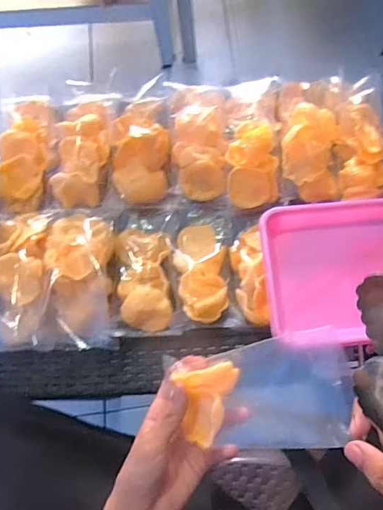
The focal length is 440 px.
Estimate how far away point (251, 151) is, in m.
0.60
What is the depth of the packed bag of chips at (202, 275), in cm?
59.5
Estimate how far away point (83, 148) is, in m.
0.60
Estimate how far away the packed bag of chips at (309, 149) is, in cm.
63.4
